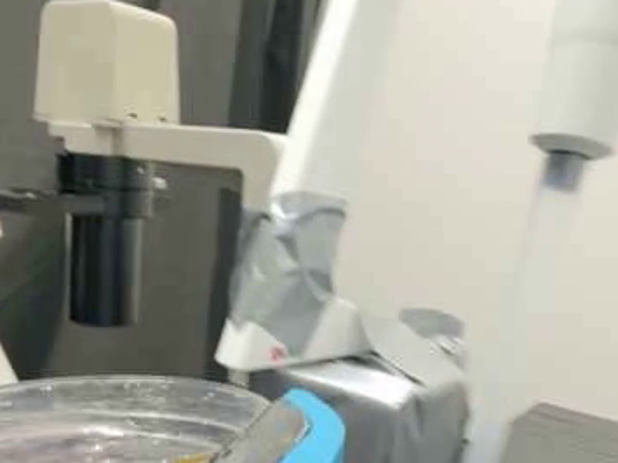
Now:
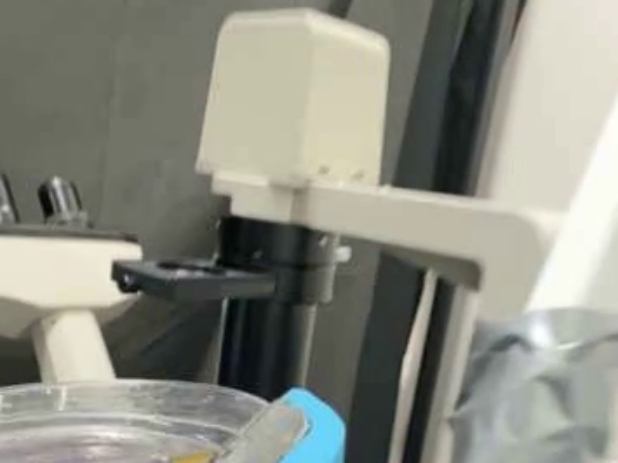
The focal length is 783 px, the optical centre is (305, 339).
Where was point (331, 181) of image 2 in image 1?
[140, 122]
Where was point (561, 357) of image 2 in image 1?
[288, 223]
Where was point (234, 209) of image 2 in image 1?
[67, 147]
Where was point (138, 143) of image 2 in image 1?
out of view
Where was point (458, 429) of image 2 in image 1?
[235, 280]
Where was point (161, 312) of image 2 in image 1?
[15, 269]
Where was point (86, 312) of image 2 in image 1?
out of view
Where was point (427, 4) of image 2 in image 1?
out of view
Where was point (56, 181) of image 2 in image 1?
out of view
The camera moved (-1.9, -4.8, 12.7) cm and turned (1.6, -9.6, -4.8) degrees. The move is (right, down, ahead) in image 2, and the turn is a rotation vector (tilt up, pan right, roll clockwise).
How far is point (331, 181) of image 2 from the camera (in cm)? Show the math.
In image 1: (140, 122)
Lens distortion: small
With the camera's turn undone = (140, 122) rotated by (-1.6, 9.6, 4.8) degrees = (291, 142)
Parallax in x = 291 − 331 = -40 px
Pixels from centre = 291 − 305 = -14 px
Depth = (focal length × move right − pixels from centre × move ahead) ÷ parallax = (783 × (-1.9) − (-14) × 12.7) ÷ (-40) = (-1487.7 − (-177.8)) ÷ (-40) = -1309.9 ÷ (-40) = 32.7 cm
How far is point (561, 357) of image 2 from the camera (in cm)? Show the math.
In image 1: (288, 223)
Lens distortion: small
With the camera's turn undone = (288, 223) rotated by (-1.6, 9.6, 4.8) degrees = (429, 249)
Parallax in x = 429 − 561 = -132 px
Pixels from centre = 429 − 305 = 124 px
Depth = (focal length × move right − pixels from centre × move ahead) ÷ parallax = (783 × (-1.9) − 124 × 12.7) ÷ (-132) = (-1487.7 − 1574.8) ÷ (-132) = -3062.5 ÷ (-132) = 23.2 cm
